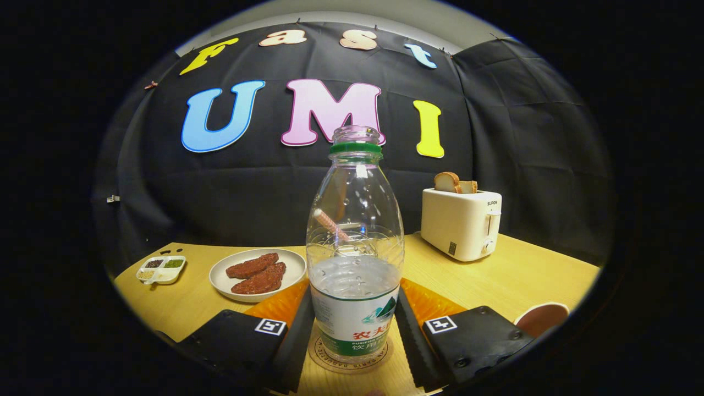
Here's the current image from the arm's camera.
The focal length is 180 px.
### Point (441, 152) from the bottle at (354, 247), distance? Answer in mm.
734

### Point (424, 231) from point (366, 271), distance? Answer in mm.
414

### Point (475, 215) from point (432, 110), distance? Answer in mm.
616

### Point (242, 138) from point (270, 309), distance? Answer in mm.
552

### is the bottle at (354, 247) nearer to camera compared to point (242, 138)
Reply YES or NO.
YES

### Compute the depth difference, point (432, 110) minus point (366, 271). Answer in mm.
551

### Say the depth of point (424, 231). Answer in mm.
465

